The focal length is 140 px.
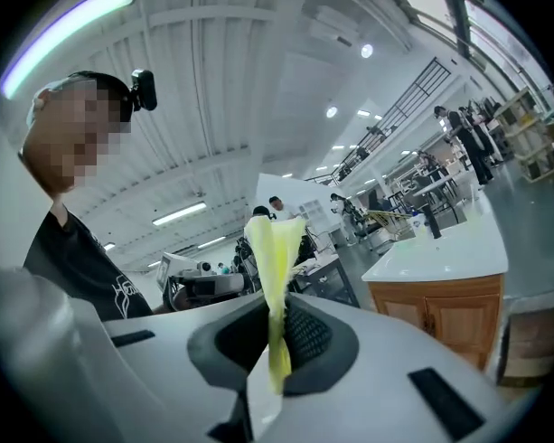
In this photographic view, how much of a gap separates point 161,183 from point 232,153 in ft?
4.004

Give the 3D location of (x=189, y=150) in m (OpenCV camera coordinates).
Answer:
(-1.273, -1.037, 1.671)

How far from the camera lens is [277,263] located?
0.246 ft

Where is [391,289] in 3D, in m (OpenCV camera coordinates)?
(0.507, 0.299, 0.457)

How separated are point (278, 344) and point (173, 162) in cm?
243.8

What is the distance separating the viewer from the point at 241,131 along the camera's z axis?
5.950ft

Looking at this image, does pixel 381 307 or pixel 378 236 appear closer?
pixel 381 307

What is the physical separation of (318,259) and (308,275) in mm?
324

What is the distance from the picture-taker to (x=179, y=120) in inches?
48.00

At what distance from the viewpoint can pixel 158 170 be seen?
163.7 cm

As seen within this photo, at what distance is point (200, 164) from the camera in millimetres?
1914

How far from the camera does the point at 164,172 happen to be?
5.671 feet

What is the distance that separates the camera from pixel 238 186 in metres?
3.114

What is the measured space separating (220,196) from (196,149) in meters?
1.511

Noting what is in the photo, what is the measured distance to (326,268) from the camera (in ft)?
4.087

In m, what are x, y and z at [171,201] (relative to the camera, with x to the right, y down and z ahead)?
(-2.172, -0.428, 2.398)

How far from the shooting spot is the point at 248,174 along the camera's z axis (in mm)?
2719

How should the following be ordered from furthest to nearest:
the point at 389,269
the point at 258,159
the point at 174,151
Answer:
the point at 258,159 → the point at 174,151 → the point at 389,269

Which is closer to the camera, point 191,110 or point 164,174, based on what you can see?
point 191,110

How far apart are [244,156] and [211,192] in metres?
1.216

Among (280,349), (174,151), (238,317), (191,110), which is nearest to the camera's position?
(238,317)

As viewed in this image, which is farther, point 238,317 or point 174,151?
point 174,151

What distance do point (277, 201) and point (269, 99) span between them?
150.7 centimetres
